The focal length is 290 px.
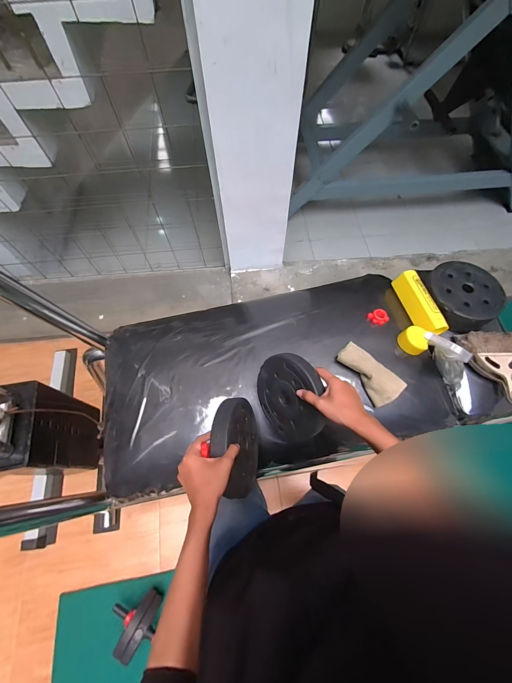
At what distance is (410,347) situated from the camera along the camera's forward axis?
2.257 feet

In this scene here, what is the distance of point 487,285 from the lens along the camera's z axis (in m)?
0.750

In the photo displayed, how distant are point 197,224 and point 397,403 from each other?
217.8cm

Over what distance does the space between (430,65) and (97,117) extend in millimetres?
1761

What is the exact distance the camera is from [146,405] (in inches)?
27.40

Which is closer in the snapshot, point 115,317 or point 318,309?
point 318,309

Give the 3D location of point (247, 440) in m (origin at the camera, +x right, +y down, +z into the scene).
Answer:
(-0.017, 0.196, 0.568)

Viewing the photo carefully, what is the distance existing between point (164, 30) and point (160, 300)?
1150 millimetres

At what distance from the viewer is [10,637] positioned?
976 millimetres

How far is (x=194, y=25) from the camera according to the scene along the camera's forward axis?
710 mm

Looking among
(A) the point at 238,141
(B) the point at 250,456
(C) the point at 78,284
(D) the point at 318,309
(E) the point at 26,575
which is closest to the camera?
(B) the point at 250,456

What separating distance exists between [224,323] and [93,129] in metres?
1.448

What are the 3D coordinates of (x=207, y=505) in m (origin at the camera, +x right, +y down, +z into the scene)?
(-0.068, 0.232, 0.407)

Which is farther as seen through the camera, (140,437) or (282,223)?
(282,223)

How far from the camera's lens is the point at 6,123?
3.367 ft

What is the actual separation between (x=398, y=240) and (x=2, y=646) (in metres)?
2.747

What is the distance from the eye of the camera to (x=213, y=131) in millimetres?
916

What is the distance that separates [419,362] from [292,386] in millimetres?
382

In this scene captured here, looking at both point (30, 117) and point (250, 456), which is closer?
point (250, 456)

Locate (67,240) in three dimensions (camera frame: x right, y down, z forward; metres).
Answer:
(-1.274, -0.681, 1.941)

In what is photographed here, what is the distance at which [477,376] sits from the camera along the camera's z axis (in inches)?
28.22

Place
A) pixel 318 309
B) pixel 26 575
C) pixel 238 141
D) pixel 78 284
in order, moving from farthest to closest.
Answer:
pixel 78 284
pixel 26 575
pixel 238 141
pixel 318 309

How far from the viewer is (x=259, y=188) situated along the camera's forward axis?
1.114 meters
